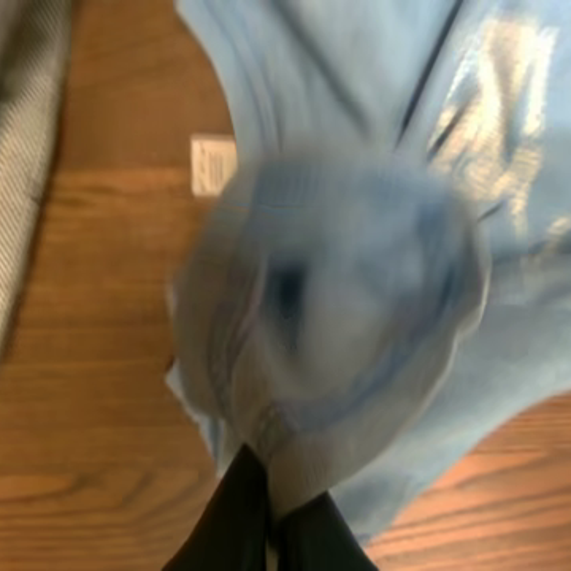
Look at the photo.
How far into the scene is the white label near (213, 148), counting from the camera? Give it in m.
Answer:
0.25 m
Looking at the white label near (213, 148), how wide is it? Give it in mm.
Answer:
21 mm
